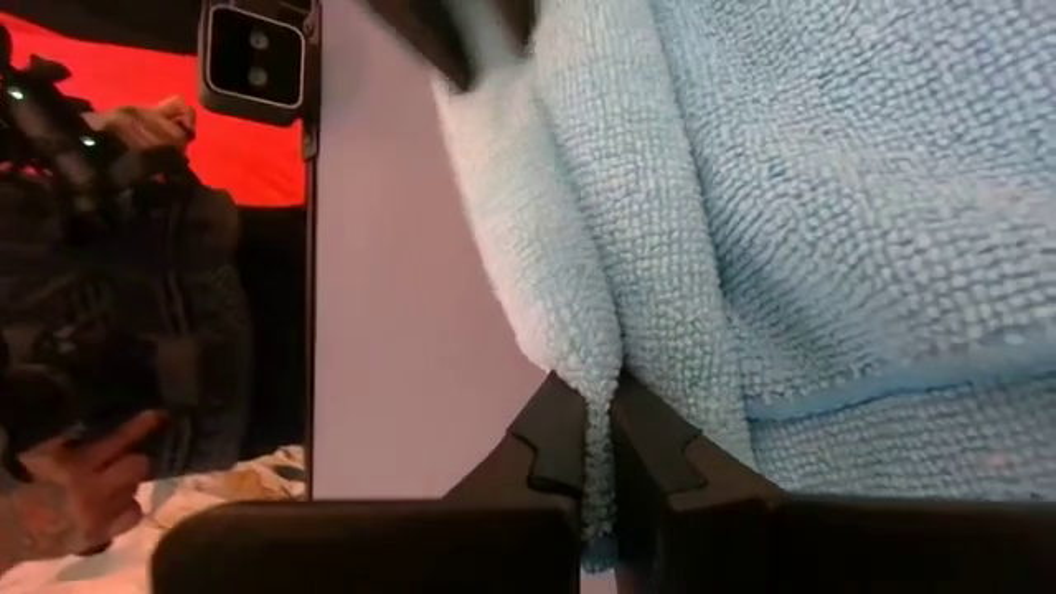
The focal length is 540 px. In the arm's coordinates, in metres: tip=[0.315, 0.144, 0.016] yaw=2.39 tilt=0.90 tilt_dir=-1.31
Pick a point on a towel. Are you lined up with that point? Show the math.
Towel: at (581, 337)
Where the gripper would land if it went straight down: (637, 385)
Error right in the picture ≈ 0.010 m (measured in the arm's xy plane; from this camera angle, the point appears left of the landing spot)
Error up in the picture ≈ 0.011 m
Picture right, in the arm's axes = (cos(yaw), sin(yaw)) = (cos(2.39), sin(2.39)) = (-0.731, 0.683)
Picture up, in the arm's axes = (-sin(yaw), cos(yaw)) = (-0.683, -0.731)
Move = error right × picture right + error up × picture up = 0.010 × (-0.731, 0.683) + 0.011 × (-0.683, -0.731) = (-0.015, -0.001) m
New position = tip + move = (0.315, 0.144) + (-0.015, -0.001) = (0.300, 0.143) m
Distance to move = √((-0.015)² + (-0.001)²) = 0.015 m
Lined up (within 0.02 m)? 0.015 < 0.02, so yes
